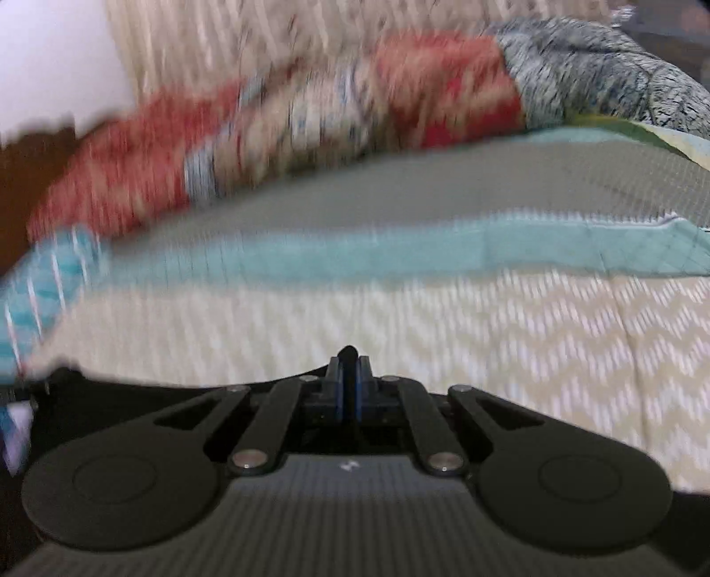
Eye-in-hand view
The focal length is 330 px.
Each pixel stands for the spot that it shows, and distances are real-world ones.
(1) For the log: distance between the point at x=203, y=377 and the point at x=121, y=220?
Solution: Around 24.6 inches
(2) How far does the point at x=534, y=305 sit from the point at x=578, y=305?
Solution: Around 1.5 inches
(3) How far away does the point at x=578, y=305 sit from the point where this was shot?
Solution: Around 8.2 inches
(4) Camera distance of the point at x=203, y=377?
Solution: Around 11.1 inches
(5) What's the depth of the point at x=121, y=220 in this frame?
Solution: Around 26.4 inches
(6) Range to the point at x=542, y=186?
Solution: Around 13.6 inches
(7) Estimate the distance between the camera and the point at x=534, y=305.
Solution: Around 8.8 inches
